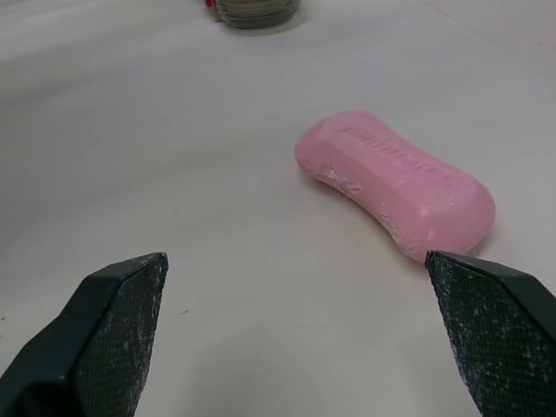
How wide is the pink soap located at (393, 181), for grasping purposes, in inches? 1.4 inches.
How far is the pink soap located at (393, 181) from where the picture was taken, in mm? 152 millimeters.
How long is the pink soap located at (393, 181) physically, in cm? 8.5 centimeters.
